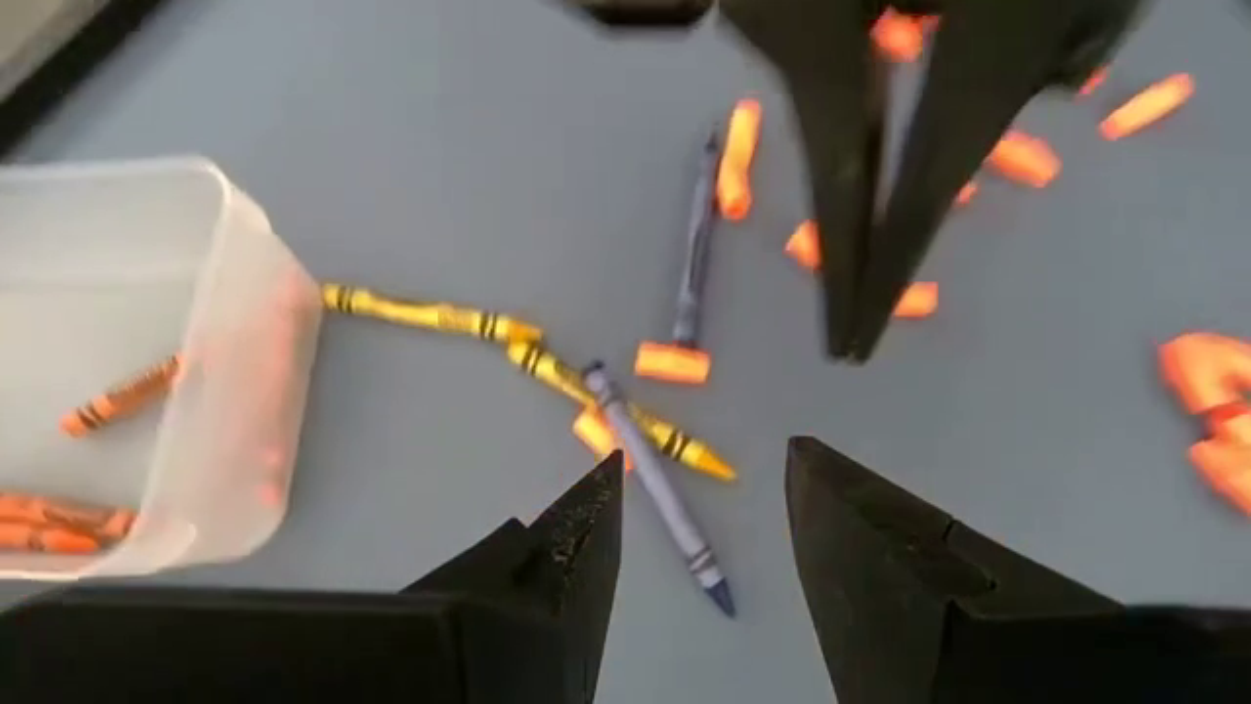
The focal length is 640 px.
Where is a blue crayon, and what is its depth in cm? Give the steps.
Location: (700, 560)
Endpoints: (590, 366), (732, 616)
Size in pixels = sqrt((732 - 590)**2 + (616 - 366)**2) = 288 px
Physical size ~ 9.6 cm
Distance = focal length * physical size / size in pixels = 640 * 9.6 / 288 = 21.3 cm
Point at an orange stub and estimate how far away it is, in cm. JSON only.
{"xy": [1162, 98], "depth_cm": 23.5}
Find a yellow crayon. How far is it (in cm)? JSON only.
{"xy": [440, 315], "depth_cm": 23.9}
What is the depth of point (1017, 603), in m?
0.056
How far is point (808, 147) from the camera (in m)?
0.134
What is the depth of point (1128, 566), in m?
0.193
